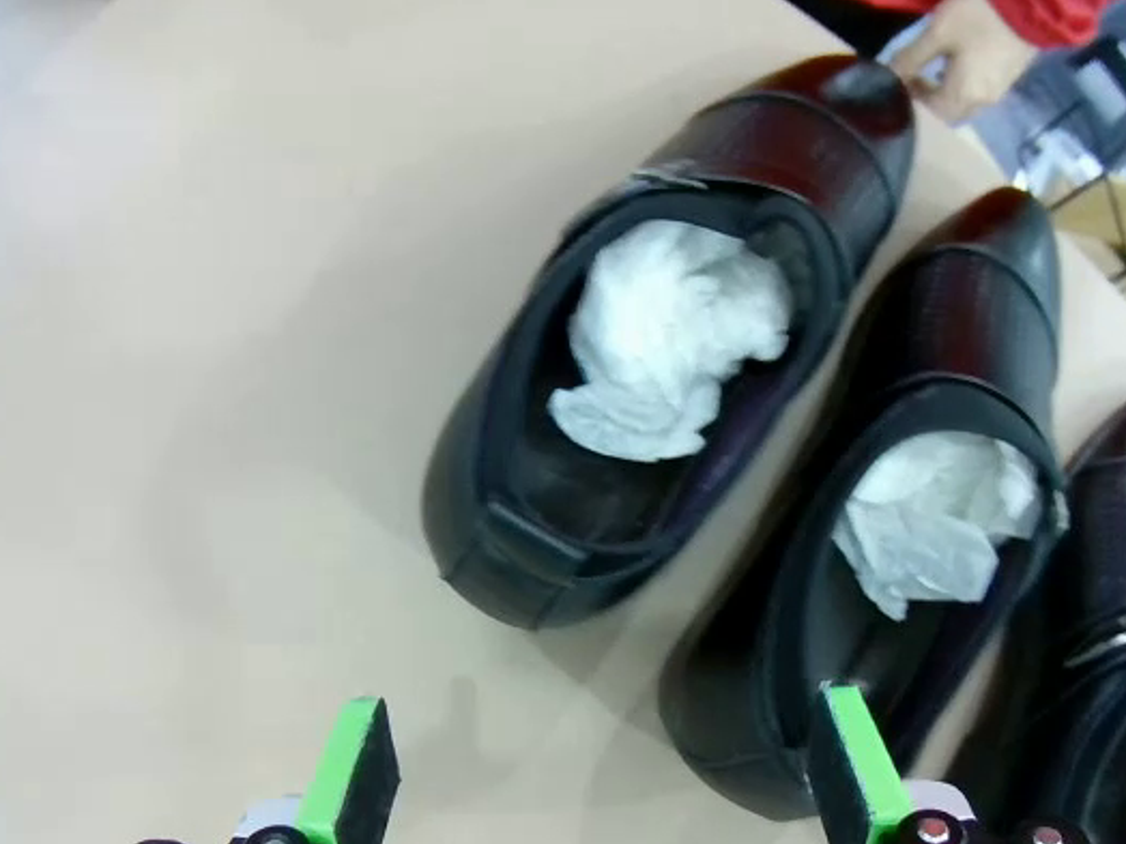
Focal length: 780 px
### Would the black dress shoe located at column 544, row 527 turn out too wide for fingers spreading to 6.4 in? (yes/no)
No.

### From the viewpoint of the camera, is the glossy black shoe located at column 1114, row 729 to the right or left of the black dress shoe located at column 544, row 527?
Right.

### Moving the black dress shoe located at column 544, row 527 toward the glossy black shoe located at column 1114, row 729: up or down, as seen in the picture?
Down.

